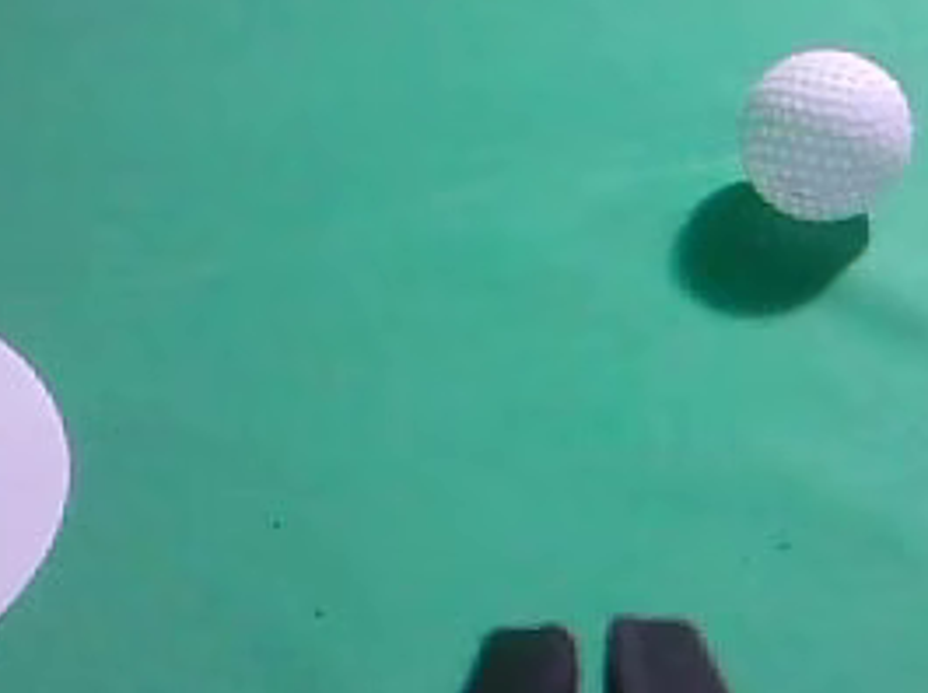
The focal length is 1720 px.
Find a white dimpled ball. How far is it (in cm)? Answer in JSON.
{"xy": [828, 131], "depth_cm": 38.1}
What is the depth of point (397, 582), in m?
0.329
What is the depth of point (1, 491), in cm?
34.2
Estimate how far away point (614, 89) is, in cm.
45.1
